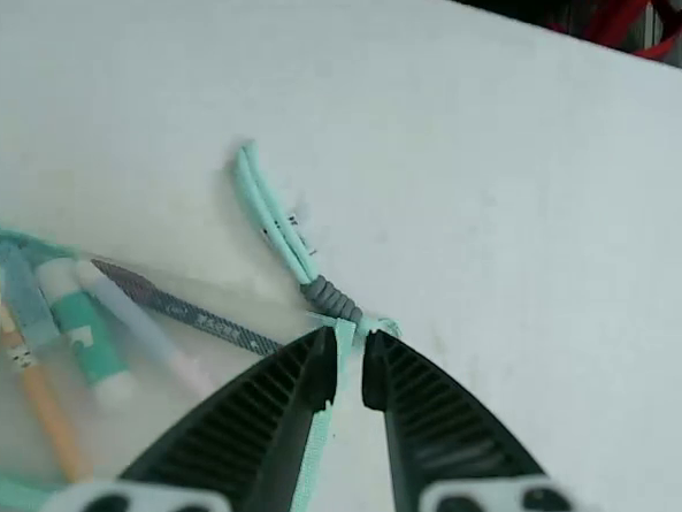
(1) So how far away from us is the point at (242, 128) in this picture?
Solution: 31.7 centimetres.
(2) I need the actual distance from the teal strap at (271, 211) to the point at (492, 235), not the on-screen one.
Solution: 13.6 centimetres.
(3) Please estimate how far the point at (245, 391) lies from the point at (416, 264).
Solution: 20.9 centimetres.
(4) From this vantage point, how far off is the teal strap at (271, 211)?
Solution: 29.4 centimetres.
